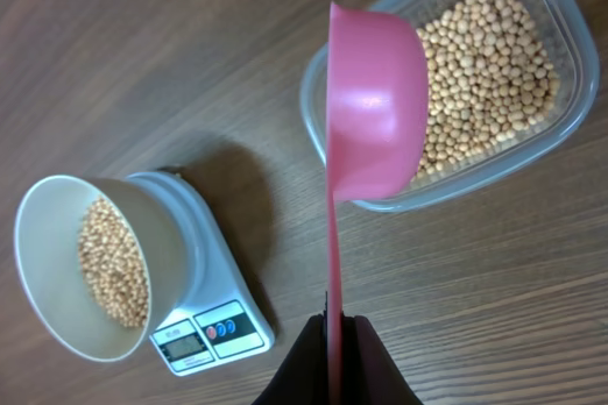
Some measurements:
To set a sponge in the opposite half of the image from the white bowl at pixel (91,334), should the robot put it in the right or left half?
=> right
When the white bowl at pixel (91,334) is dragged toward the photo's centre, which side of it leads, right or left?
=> right
